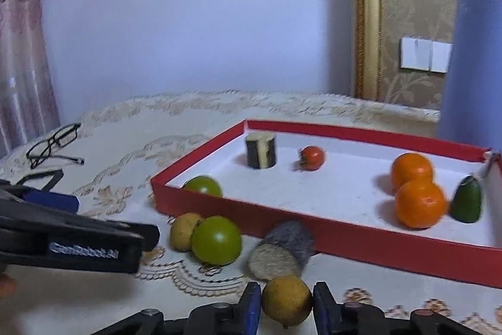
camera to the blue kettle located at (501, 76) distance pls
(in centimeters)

29.0 cm

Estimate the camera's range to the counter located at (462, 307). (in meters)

0.184 m

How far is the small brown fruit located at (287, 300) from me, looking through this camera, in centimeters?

12.7 cm

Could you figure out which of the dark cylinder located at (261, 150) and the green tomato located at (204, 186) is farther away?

the dark cylinder

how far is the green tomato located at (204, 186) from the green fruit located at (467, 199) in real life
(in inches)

9.0 in

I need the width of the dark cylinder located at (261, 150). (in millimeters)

33 mm

